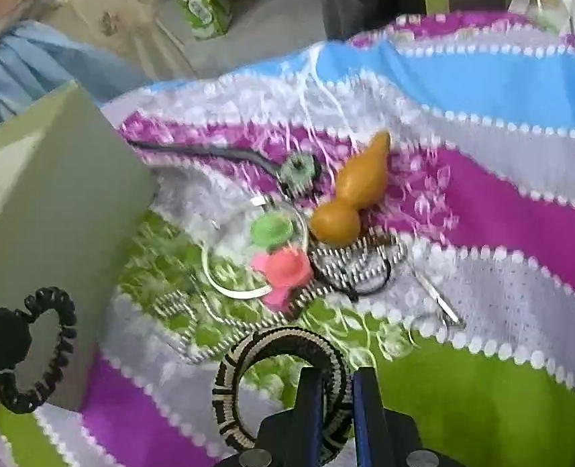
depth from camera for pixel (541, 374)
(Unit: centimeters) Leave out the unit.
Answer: 14.9
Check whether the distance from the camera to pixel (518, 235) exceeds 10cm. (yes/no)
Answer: yes
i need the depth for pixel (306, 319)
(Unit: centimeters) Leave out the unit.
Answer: 21.1
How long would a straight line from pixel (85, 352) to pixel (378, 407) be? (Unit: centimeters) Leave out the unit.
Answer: 20.4
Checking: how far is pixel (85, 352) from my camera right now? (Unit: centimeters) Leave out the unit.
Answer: 22.9
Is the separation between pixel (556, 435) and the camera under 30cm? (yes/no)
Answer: yes
